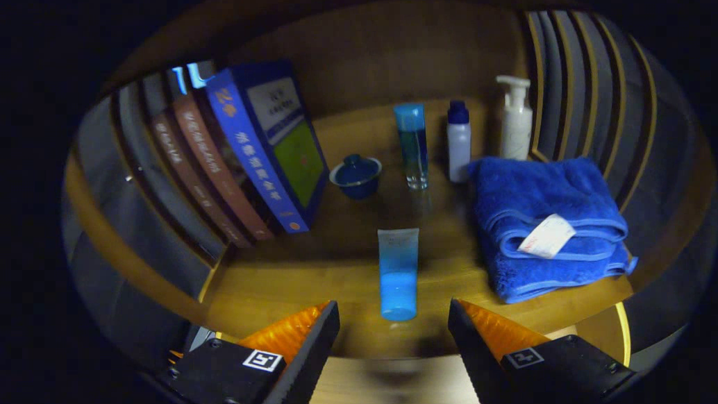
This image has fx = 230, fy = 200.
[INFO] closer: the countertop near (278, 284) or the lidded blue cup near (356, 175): The countertop.
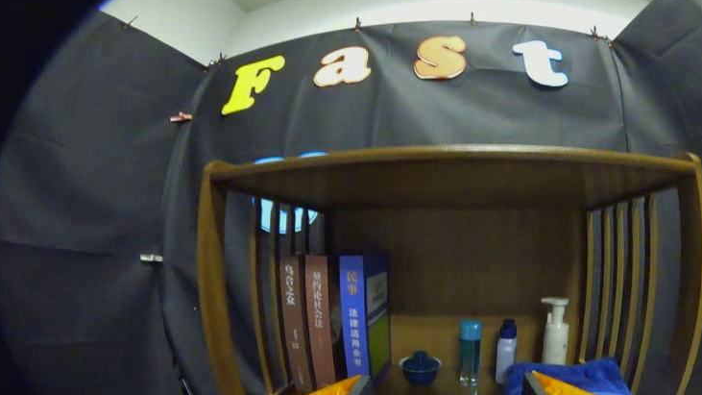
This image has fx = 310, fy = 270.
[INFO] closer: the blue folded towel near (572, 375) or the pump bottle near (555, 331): The blue folded towel.
